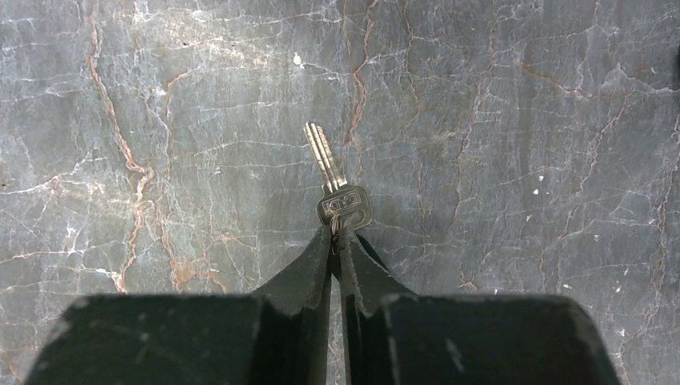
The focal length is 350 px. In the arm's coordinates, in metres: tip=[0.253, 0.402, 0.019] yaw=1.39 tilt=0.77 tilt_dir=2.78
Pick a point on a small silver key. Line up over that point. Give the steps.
Small silver key: pixel (343, 204)
Spot straight below the gripper: (330, 226)
Gap right in the image ≈ 0.006 m
Gap up in the image ≈ 0.010 m
Image right, in the arm's axes = (cos(yaw), sin(yaw)) = (cos(1.39), sin(1.39)) = (0.180, 0.984)
Image up, in the arm's axes = (-sin(yaw), cos(yaw)) = (-0.984, 0.180)
Move = gap right × image right + gap up × image up = 0.006 × (0.180, 0.984) + 0.010 × (-0.984, 0.180) = (-0.009, 0.008) m
Target = tip + move = (0.253, 0.402) + (-0.009, 0.008) = (0.244, 0.410) m
Length of the move = √((-0.009)² + 0.008²) = 0.012 m
Lined up before the move (within 0.02 m)? 0.012 < 0.02, so yes
